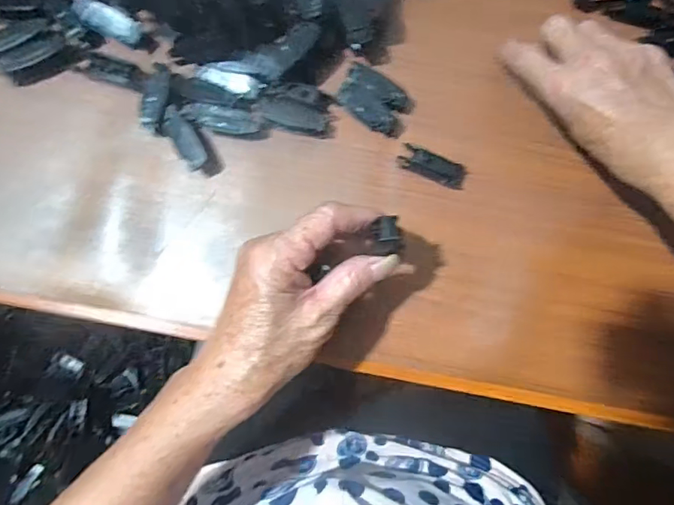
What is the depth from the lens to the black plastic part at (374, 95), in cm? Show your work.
Edge pixels: (347, 73), (409, 113)
Physical size across the view ≈ 5.5 cm
Size in pixels = sqrt((409 - 347)^2 + (113 - 73)^2) = 74 px
Focal length ≈ 490 px
Depth = focal length * physical size / size in pixels = 490 * 5.5 / 74 = 36.4 cm
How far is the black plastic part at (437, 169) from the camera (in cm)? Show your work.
Edge pixels: (399, 156), (463, 183)
Physical size across the view ≈ 5.1 cm
Size in pixels = sqrt((463 - 399)^2 + (183 - 156)^2) = 69 px
Depth = focal length * physical size / size in pixels = 490 * 5.1 / 69 = 36.2 cm
